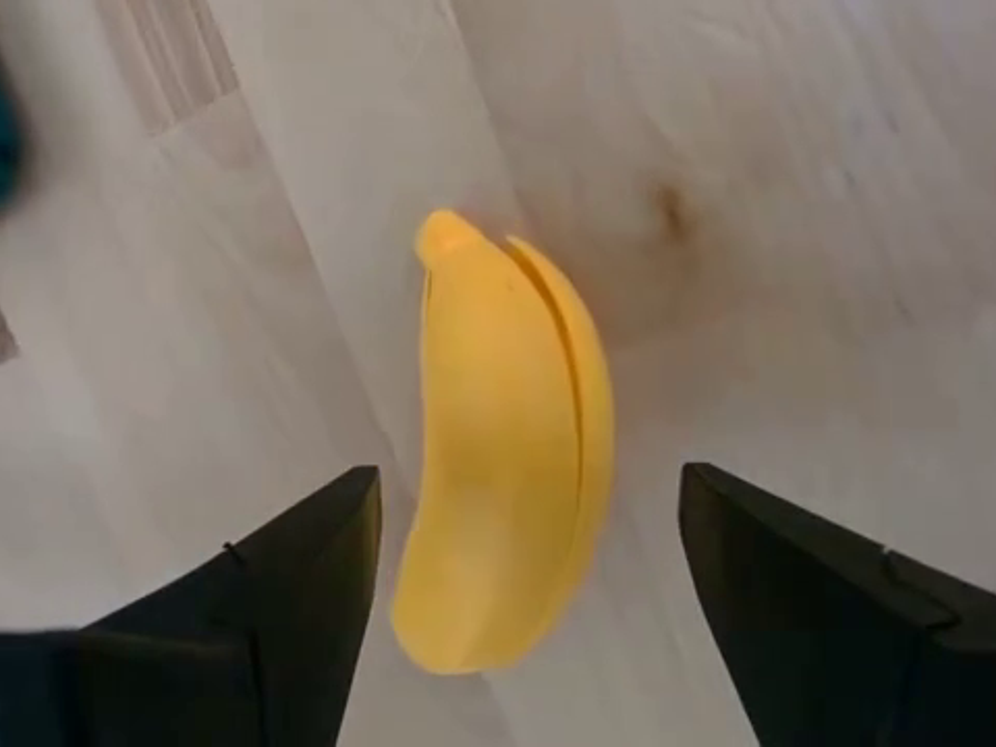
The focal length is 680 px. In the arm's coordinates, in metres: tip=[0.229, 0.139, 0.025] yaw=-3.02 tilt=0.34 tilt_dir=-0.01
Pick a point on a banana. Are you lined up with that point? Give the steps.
Banana: at (499, 467)
Spot straight below the gripper: (547, 459)
Gap right in the image ≈ -0.008 m
Gap up in the image ≈ -0.003 m
Image right, in the arm's axes = (cos(yaw), sin(yaw)) = (cos(-3.02), sin(-3.02)) = (-0.993, -0.121)
Image up, in the arm's axes = (-sin(yaw), cos(yaw)) = (0.121, -0.993)
Move = gap right * image right + gap up * image up = -0.008 * (-0.993, -0.121) + (-0.003) * (0.121, -0.993) = (0.008, 0.004) m
New position = tip + move = (0.229, 0.139) + (0.008, 0.004) = (0.237, 0.143) m
Length of the move = sqrt(0.008^2 + 0.004^2) = 0.009 m
Lined up (within 0.02 m)? 0.009 < 0.02, so yes
